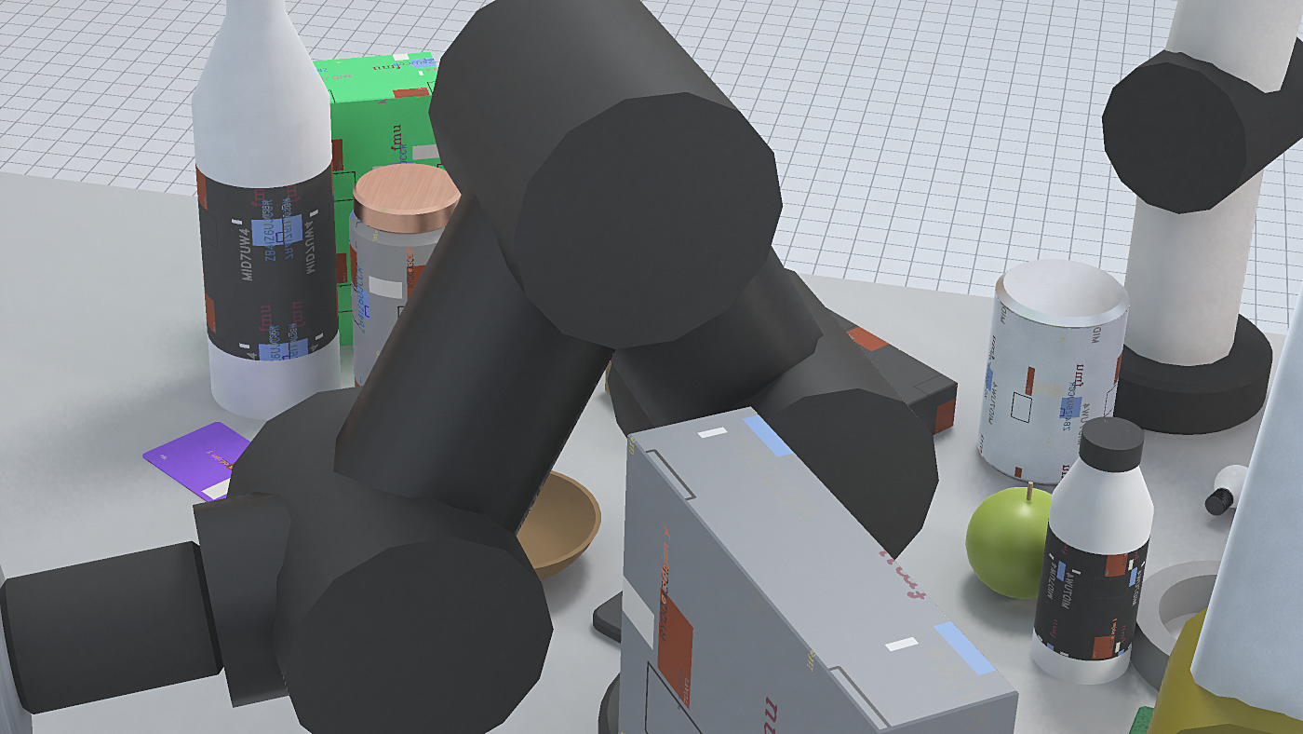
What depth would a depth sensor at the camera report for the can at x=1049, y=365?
1.35 meters

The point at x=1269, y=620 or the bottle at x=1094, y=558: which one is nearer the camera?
the point at x=1269, y=620

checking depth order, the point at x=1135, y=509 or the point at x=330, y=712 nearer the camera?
the point at x=330, y=712

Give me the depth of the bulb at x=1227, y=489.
1.37 meters

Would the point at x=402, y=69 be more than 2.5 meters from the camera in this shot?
no

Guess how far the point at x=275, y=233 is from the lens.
1.37 meters

